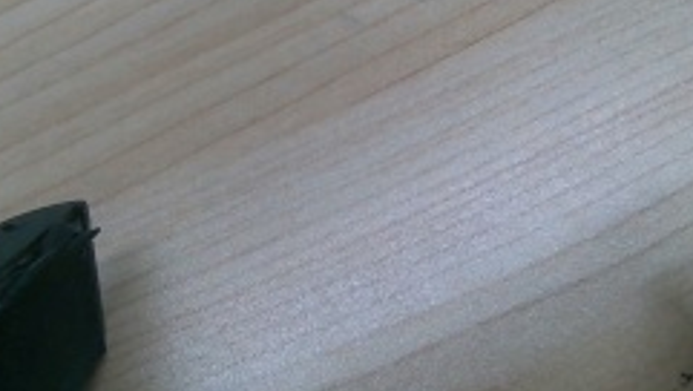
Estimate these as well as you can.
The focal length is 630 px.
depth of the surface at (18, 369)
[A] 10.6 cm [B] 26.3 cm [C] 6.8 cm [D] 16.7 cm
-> C
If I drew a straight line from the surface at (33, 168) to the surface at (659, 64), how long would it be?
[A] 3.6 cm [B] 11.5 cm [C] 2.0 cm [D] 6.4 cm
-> B
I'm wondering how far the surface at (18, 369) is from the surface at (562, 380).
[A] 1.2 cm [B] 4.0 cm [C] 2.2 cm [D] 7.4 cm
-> D
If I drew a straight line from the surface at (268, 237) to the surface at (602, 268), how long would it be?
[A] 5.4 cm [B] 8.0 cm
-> A
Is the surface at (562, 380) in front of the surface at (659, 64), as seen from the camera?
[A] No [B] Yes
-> B
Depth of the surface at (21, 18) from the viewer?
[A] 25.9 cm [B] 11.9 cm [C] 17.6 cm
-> B
